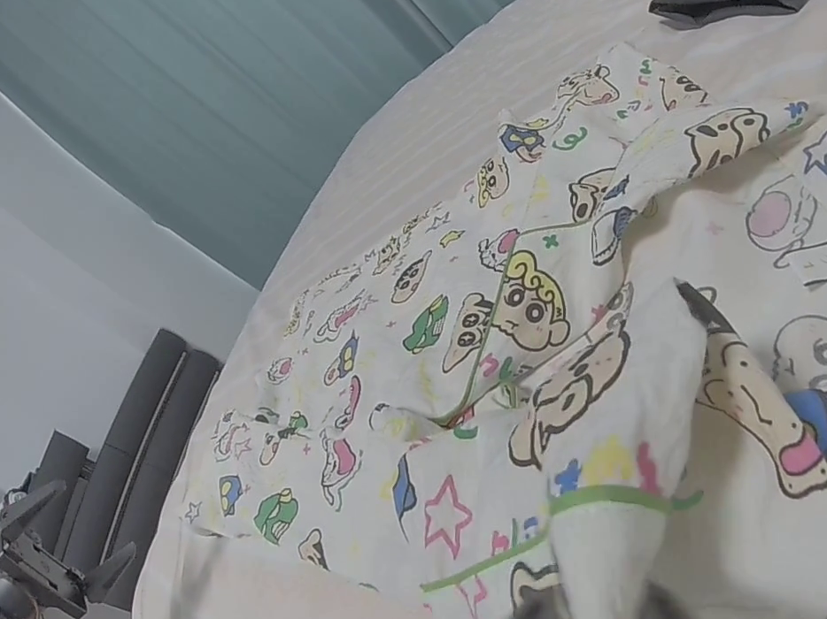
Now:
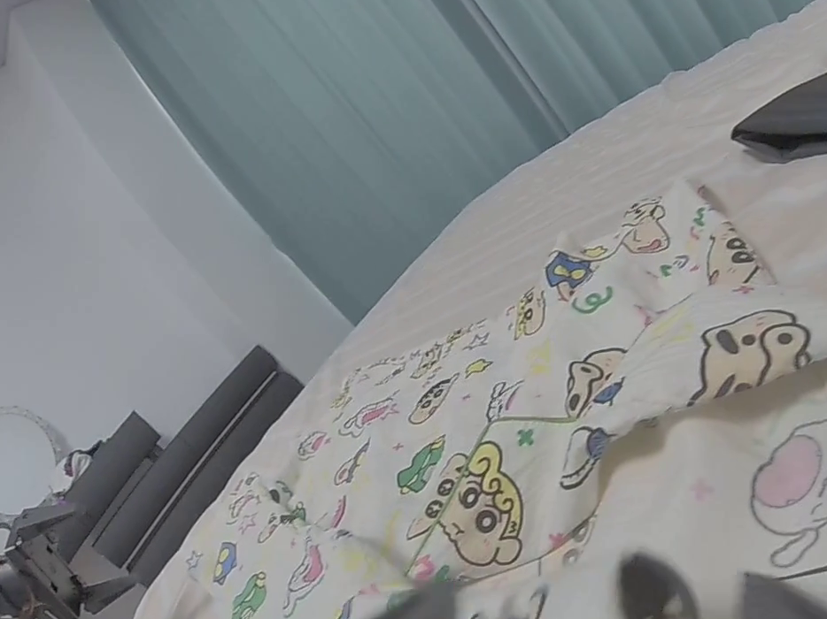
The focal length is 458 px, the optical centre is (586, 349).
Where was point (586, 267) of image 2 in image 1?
[535, 134]
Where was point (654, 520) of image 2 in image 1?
[684, 256]
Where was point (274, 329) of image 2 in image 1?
[174, 309]
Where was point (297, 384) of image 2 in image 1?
[213, 357]
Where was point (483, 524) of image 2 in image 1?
[532, 316]
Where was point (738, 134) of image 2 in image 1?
[654, 8]
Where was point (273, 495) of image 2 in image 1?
[260, 419]
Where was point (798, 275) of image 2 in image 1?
[737, 97]
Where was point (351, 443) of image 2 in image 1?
[332, 345]
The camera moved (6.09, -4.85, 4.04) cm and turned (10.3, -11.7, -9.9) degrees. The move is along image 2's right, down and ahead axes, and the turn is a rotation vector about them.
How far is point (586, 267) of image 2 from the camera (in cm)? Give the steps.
Same point in image 1: (535, 134)
Lens distortion: too large to triangulate
Depth ≈ 35.4 cm
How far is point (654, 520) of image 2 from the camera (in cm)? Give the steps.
Same point in image 1: (684, 256)
Lens distortion: small
Corrected for the turn = (684, 256) rotated by (-10.3, 11.7, 9.9) degrees = (793, 363)
Disparity in y = 363 − 520 = -157 px
Pixels from centre = 363 − 349 = 14 px
Depth = (focal length × move down − pixels from centre × move ahead) ÷ disparity = (458 × (-4.85) − 14 × 4.04) ÷ (-157) = (-2221.3 − 56.56) ÷ (-157) = -2277.86 ÷ (-157) = 14.5 cm
